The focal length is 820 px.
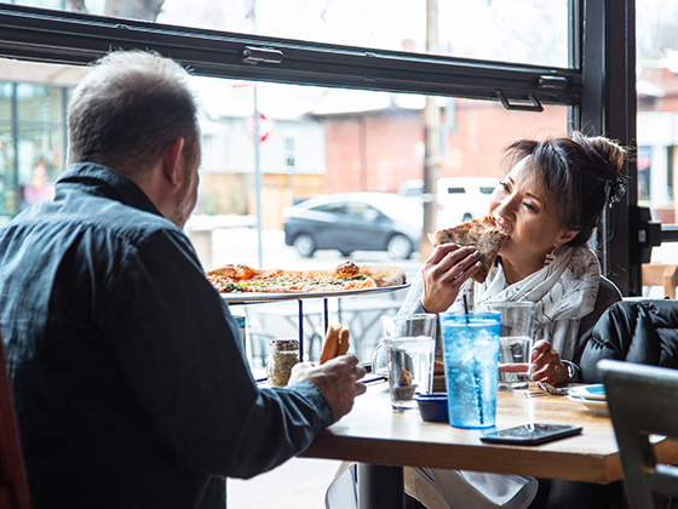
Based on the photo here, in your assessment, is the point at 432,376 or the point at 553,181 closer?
the point at 432,376

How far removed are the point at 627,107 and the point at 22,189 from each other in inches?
86.9

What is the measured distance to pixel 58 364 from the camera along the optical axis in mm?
1203

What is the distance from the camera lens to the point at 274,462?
1.25 m

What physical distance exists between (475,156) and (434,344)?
206 cm

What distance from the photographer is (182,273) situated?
1201 mm

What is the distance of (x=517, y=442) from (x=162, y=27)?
5.00 ft

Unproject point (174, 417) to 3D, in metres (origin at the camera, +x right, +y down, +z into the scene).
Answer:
(-0.23, 0.23, 1.17)

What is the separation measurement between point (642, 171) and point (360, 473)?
2190 millimetres

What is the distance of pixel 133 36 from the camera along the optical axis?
2148 mm

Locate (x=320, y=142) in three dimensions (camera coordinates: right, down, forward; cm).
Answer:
(-7, -42, 306)

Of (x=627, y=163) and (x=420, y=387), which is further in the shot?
(x=627, y=163)

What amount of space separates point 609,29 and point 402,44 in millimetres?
871

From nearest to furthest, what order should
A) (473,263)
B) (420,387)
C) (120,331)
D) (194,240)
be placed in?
(120,331), (420,387), (473,263), (194,240)

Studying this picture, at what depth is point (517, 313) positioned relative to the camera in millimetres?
1667

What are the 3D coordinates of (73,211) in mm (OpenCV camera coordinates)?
(-418, -68, 1284)

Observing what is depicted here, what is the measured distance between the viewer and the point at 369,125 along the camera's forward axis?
125 inches

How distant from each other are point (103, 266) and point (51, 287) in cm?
9

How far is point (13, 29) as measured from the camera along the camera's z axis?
1968mm

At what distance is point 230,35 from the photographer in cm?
234

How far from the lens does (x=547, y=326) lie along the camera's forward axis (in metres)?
2.15

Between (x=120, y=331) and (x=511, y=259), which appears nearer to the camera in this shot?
(x=120, y=331)

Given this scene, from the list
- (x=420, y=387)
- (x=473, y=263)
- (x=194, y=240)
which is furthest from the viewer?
(x=194, y=240)
